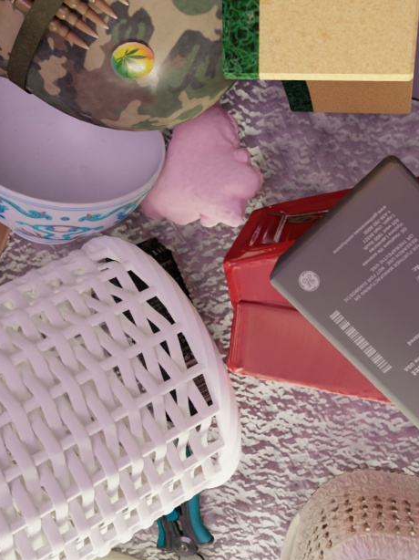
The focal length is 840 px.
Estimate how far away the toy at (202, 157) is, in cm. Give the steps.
Edge pixels: (221, 106), (172, 222)
True size ≈ 8.7 cm
Size in the image = √((221 − 172)² + (222 − 106)²) = 126 px
Distance = focal length × true size ÷ size in the image = 840 × 8.7 ÷ 126 = 58.0 cm
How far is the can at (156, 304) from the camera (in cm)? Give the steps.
Edge pixels: (149, 238), (192, 415)
True size ≈ 13.4 cm
Size in the image = √((192 − 149)² + (415 − 238)²) = 182 px
Distance = focal length × true size ÷ size in the image = 840 × 13.4 ÷ 182 = 61.8 cm
